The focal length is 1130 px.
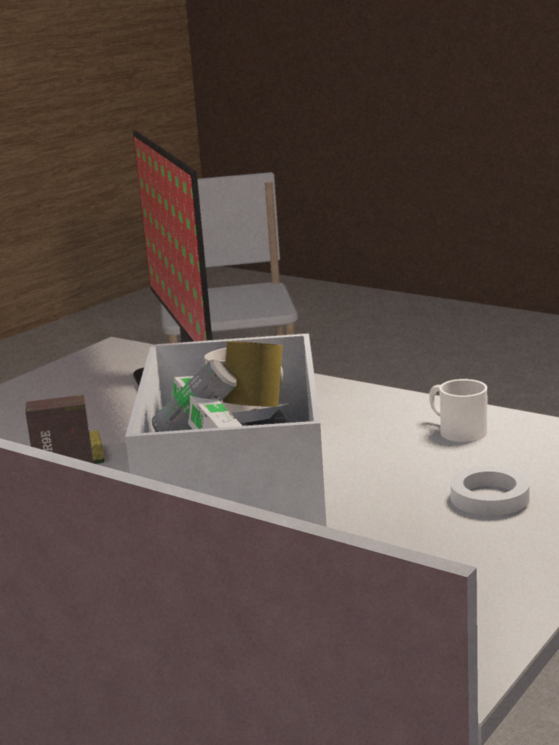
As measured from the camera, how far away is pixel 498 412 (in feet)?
6.309

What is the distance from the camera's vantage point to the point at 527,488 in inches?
62.93

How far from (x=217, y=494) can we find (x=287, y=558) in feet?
1.201

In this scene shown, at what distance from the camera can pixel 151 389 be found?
174.8 centimetres

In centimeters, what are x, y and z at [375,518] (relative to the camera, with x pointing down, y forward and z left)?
(20.7, 159.6, -13.5)

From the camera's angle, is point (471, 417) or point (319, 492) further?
point (471, 417)

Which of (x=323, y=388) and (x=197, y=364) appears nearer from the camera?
(x=197, y=364)

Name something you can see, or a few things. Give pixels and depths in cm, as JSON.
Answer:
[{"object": "mug", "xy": [461, 409], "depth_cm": 180.1}, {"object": "can", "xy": [198, 386], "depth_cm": 162.0}]

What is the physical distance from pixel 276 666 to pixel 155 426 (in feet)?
1.653

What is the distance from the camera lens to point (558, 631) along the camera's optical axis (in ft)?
4.305

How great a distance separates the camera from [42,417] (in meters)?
1.644

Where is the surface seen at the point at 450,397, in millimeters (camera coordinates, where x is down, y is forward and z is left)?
(40, 1802, -274)

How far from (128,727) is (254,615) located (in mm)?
327

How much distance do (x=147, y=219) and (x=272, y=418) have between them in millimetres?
650

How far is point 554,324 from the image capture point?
480.1 centimetres

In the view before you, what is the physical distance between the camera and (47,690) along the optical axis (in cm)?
152.7

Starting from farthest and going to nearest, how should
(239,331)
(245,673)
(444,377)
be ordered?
(239,331) > (444,377) > (245,673)

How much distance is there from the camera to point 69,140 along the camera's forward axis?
523.2cm
